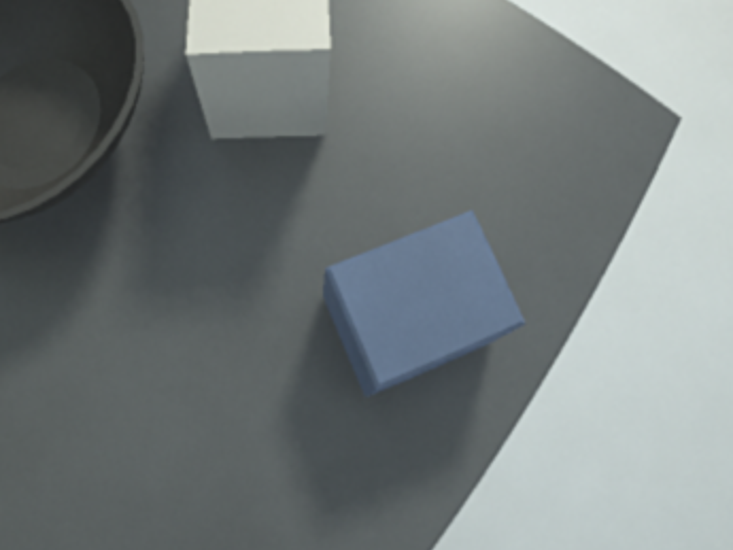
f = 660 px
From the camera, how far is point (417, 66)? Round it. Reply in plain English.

The depth of point (417, 66) is 0.29 m.

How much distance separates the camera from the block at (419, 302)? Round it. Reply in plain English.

From the lens, the block at (419, 302) is about 0.22 m away.

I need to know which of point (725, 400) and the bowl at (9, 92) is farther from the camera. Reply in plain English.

Between point (725, 400) and the bowl at (9, 92), the more distant from the lens is point (725, 400).

